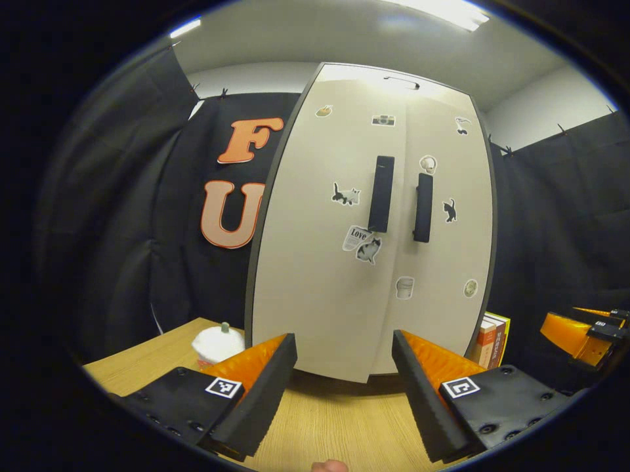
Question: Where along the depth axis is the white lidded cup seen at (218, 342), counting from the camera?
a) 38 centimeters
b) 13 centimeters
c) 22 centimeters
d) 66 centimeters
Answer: a

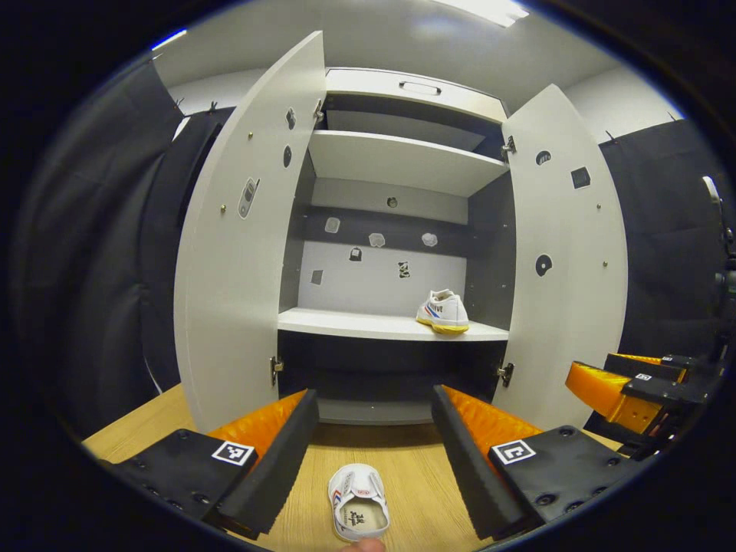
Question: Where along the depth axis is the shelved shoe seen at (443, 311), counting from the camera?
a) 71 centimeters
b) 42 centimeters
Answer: b

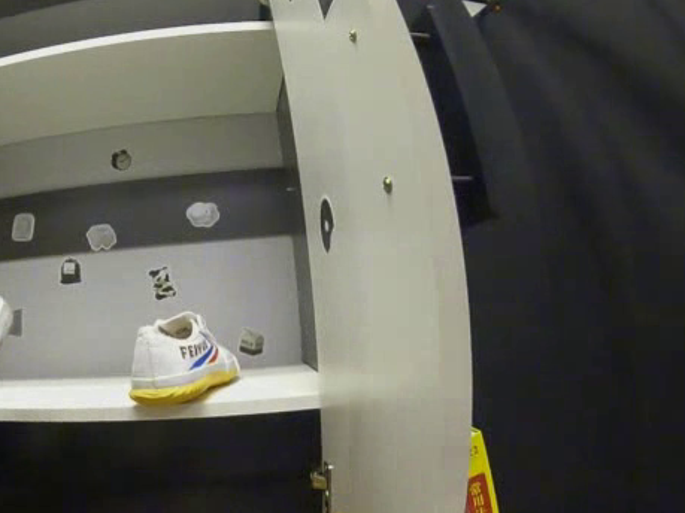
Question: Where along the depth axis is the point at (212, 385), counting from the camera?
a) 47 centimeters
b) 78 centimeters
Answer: a

